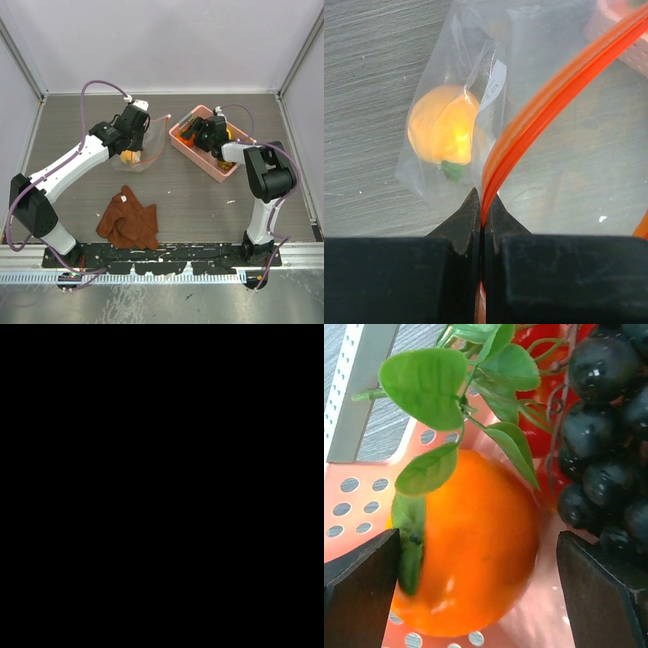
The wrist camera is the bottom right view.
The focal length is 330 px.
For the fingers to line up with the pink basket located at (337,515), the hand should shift 6.7 cm left.
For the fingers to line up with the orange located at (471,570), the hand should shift 0.2 cm left.
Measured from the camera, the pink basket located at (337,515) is 15.4 cm away.
